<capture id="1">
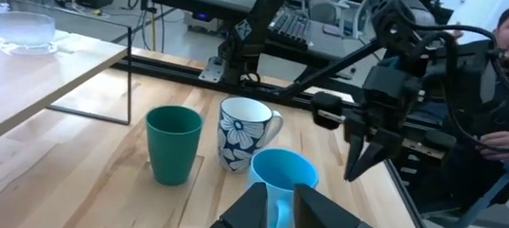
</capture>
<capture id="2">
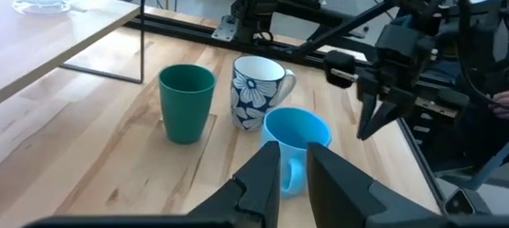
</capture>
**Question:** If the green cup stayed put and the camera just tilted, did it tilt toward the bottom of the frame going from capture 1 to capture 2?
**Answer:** Yes

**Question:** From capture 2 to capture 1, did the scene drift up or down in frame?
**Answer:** Down

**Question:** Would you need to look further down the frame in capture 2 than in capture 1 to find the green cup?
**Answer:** No

